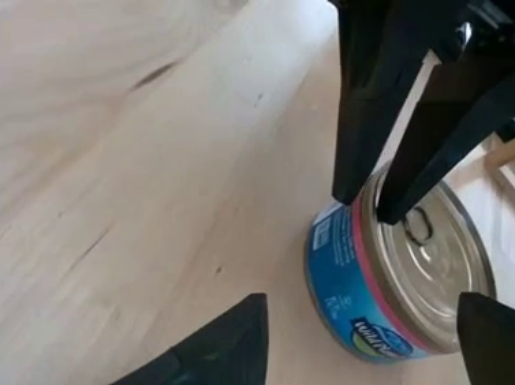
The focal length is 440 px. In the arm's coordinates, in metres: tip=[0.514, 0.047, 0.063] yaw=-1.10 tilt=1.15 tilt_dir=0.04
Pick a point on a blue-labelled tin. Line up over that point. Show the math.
Blue-labelled tin: pixel (400, 284)
Going straight down, the gripper lands at: (223, 379)
Error right in the picture ≈ 0.041 m
Error up in the picture ≈ 0.034 m
Picture right, in the arm's axes = (cos(yaw), sin(yaw)) = (cos(-1.10), sin(-1.10)) = (0.454, -0.891)
Picture up, in the arm's axes = (-sin(yaw), cos(yaw)) = (0.891, 0.454)
Move = error right × picture right + error up × picture up = 0.041 × (0.454, -0.891) + 0.034 × (0.891, 0.454) = (0.049, -0.021) m
Target = tip + move = (0.514, 0.047) + (0.049, -0.021) = (0.563, 0.026) m
Distance to move = √(0.049² + (-0.021)²) = 0.053 m
Lined up already (within 0.02 m)? 0.053 ≥ 0.02, so no
